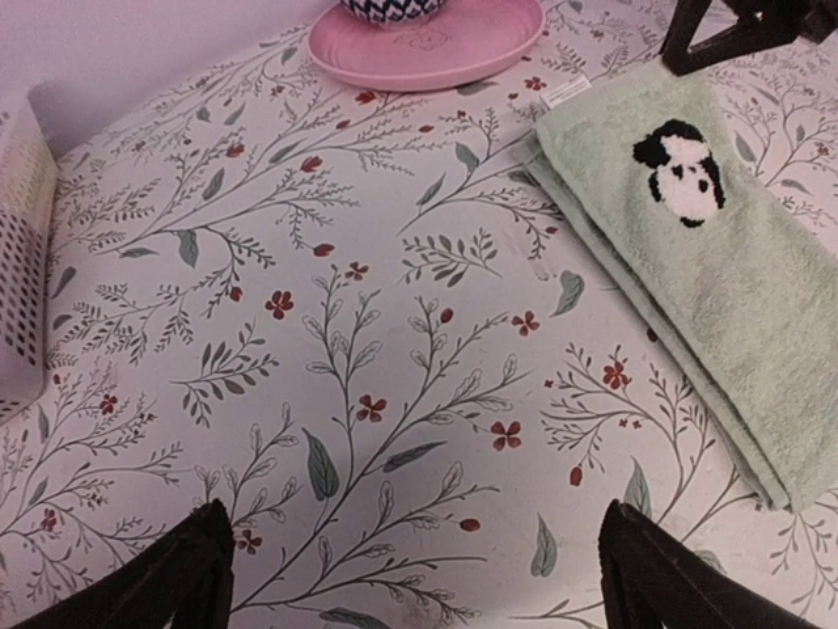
<question>If the thick lip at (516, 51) were shoved straight away from the black-and-white panda motif, which way would it slide in the camera's view, left or right?</question>
<answer>left</answer>
<question>Would nudging the black-and-white panda motif rightward in the camera's view give it more room from the thick lip?</question>
<answer>yes</answer>
<question>If the image were rotated 180 degrees, which side would the green towel at (731, 282) be on, left or right?</question>
<answer>left</answer>
<question>If you ran np.fliplr on the photo, which side would the green towel at (731, 282) appear on, left or right?</question>
<answer>left</answer>
<question>Suppose the wrist-camera picture is spun 180 degrees. Of the black-and-white panda motif or the thick lip, which ends up closer to the image's bottom?</question>
<answer>the thick lip</answer>
